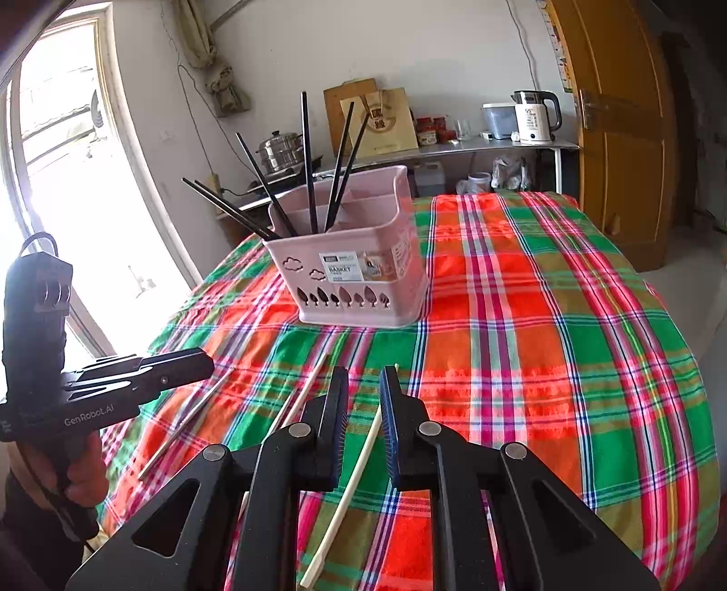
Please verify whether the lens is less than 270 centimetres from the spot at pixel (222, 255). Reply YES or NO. YES
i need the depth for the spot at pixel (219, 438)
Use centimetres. Approximately 22.0 centimetres
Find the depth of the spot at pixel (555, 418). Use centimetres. Approximately 15.4 centimetres
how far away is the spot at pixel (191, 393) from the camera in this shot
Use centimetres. Approximately 27.7 centimetres
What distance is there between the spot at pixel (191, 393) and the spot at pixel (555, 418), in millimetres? Approximately 365 millimetres
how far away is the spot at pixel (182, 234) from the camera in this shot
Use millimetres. Approximately 1188 millimetres
